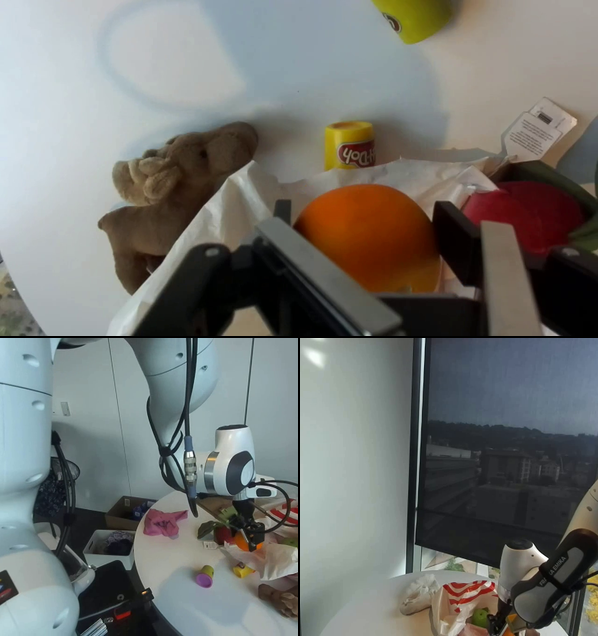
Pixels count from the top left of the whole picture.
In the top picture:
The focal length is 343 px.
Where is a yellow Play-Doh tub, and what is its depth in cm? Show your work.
Pixel: (350, 145)
Opposite edges: (324, 146), (374, 143)
Size in the image = √((374 - 324)² + (146 - 143)²) = 50 px
Physical size ≈ 3.9 cm
Depth = focal length × physical size / size in the image = 343 × 3.9 / 50 = 26.8 cm
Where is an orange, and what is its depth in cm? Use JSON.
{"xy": [369, 233], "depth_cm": 13.6}
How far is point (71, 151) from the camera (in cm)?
32.5
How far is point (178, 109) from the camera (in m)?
0.298
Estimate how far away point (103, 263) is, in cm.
38.6
